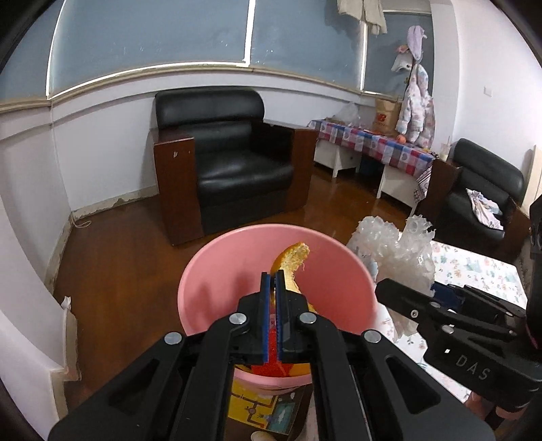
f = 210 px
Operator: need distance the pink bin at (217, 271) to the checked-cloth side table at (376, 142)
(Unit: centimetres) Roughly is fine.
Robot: 168 cm.
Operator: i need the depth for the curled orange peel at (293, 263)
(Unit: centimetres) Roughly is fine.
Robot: 13 cm.
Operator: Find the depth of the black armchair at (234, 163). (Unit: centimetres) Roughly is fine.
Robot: 111 cm.
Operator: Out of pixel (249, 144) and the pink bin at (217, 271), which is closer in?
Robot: The pink bin at (217, 271).
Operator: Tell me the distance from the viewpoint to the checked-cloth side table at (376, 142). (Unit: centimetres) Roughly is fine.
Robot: 147 cm.
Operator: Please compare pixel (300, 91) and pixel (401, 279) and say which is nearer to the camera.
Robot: Pixel (401, 279).
